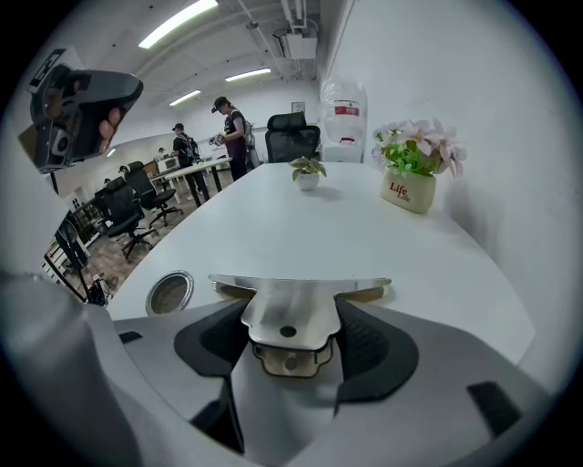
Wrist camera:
**Question:** What distance is the metal scraper at pixel x=296, y=290 from the camera at? Tell me briefly.
**Answer:** Approximately 95 millimetres.

**Question:** Would you say the spot at pixel x=270, y=188 lies more than 100 millimetres from where the camera is? Return a boolean.
**Answer:** True

**Question:** How far apart are the metal scraper at pixel x=296, y=290 and the spot at pixel x=281, y=104 in real space, point to point? Tell me briefly.
**Answer:** Estimated: 5238 millimetres.

